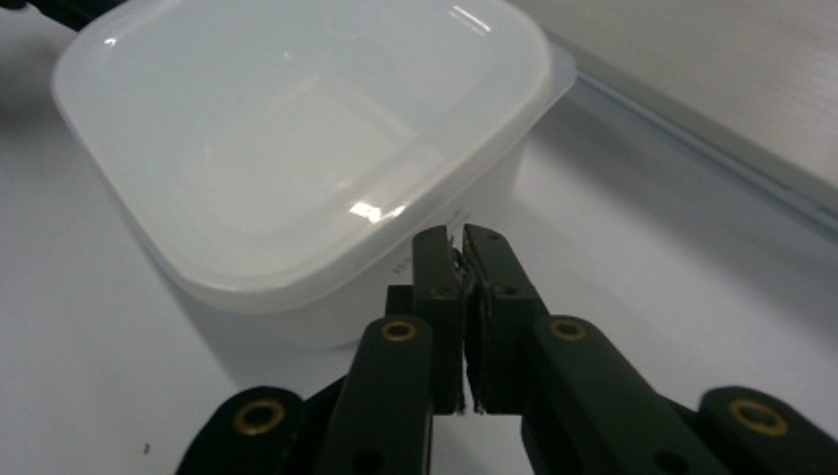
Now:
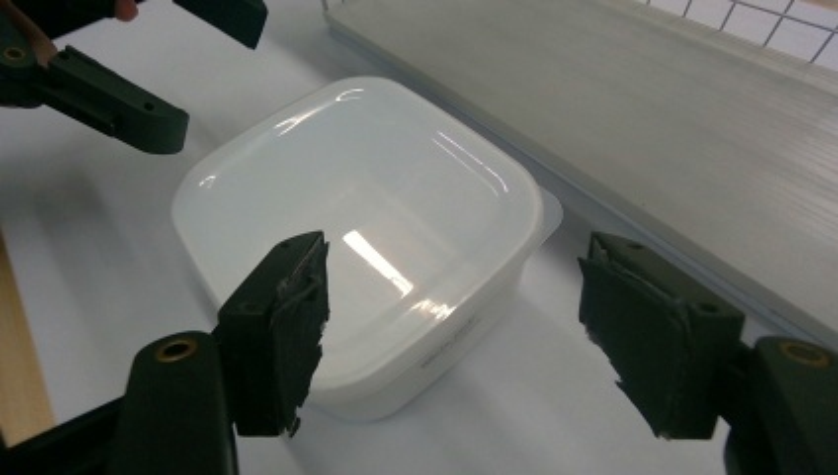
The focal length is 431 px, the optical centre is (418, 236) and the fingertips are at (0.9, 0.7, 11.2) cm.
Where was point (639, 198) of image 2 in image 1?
[659, 82]
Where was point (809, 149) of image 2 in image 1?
out of view
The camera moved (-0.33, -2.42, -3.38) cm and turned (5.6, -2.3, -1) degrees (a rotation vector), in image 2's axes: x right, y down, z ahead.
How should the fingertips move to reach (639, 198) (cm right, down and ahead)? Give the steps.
In image 1: (659, 82)
Lens distortion: small
Without the rotation = (659, 82) rotated by (-5.6, 2.3, 1) degrees = (677, 129)
Shift in y = 129 - 198 = -69 px
Pixels from centre = 129 - 236 = -107 px
Depth = (focal length * move down - pixels from centre * move ahead) / shift = (431 * (-2.42) - (-107) * (-3.38)) / (-69) = (-1043.02 - 361.66) / (-69) = -1404.68 / (-69) = 20.4 cm
Right of the camera = (x - centre x) * depth / focal length = (639 - 418) * 20.4 / 431 = 10.5 cm
Down from the camera = (y - centre y) * depth / focal length = (198 - 236) * 20.4 / 431 = -1.8 cm
From the fingertips = (right, down, depth) - fingertips = (10.5, -1.8, 20.4) - (0.9, 0.7, 11.2) = (9.6, -2.5, 9.2) cm
Is that point where the fingertips would close? no
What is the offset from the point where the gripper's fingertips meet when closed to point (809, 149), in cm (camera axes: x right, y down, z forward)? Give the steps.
In image 1: out of view, so can't triangulate
Depth by eye ≈ 20.9 cm
Right of the camera ≈ 19.2 cm
Down from the camera ≈ -4.3 cm
From the fingertips = (right, down, depth) - fingertips = (19.2, -4.3, 20.9) - (0.9, 0.7, 11.2) = (18.3, -5.0, 9.7) cm
Is that point where the fingertips would close? no
